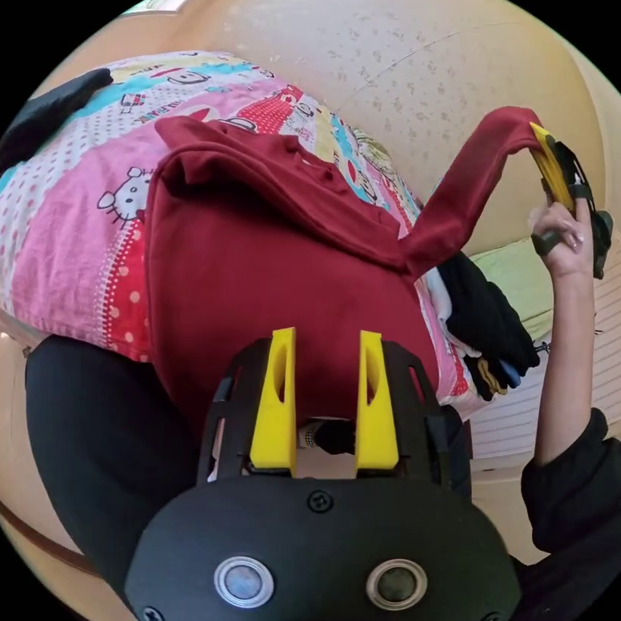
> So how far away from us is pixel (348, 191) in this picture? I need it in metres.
0.480
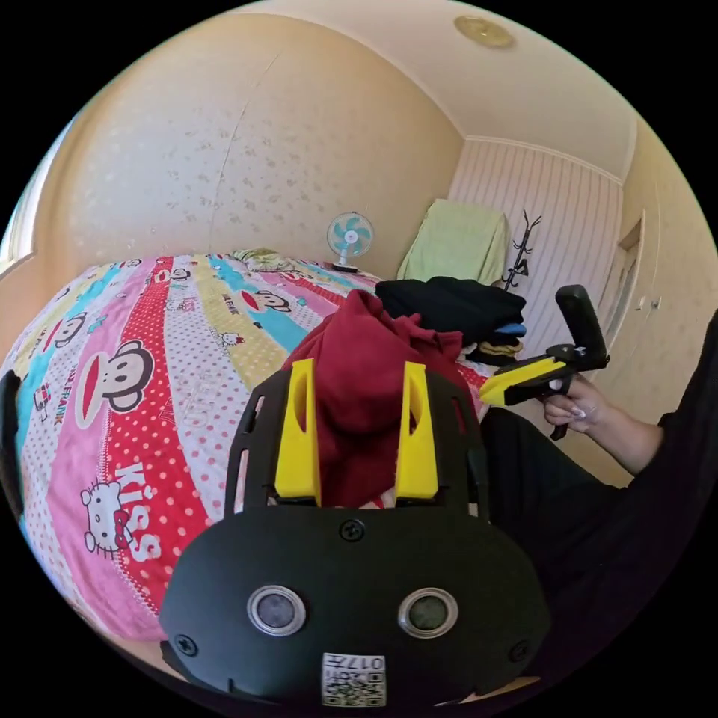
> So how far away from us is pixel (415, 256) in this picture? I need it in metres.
2.415
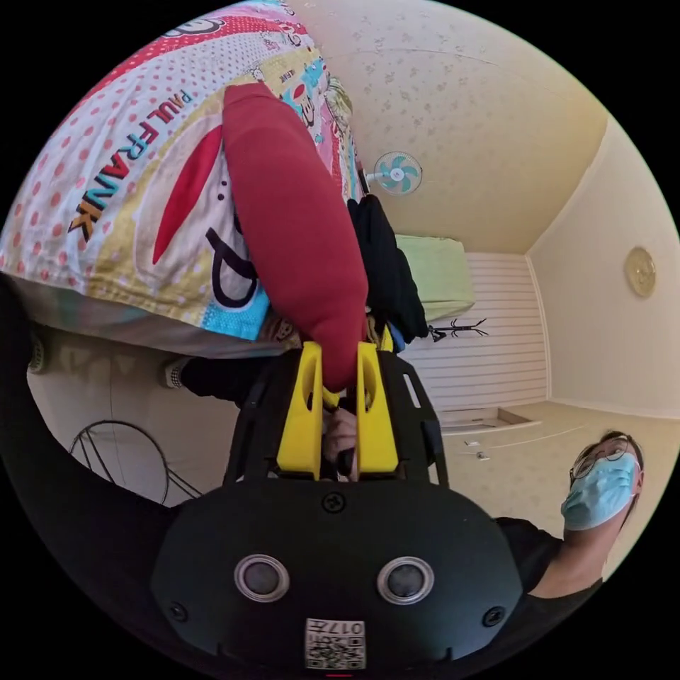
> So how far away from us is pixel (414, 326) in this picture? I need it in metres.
0.758
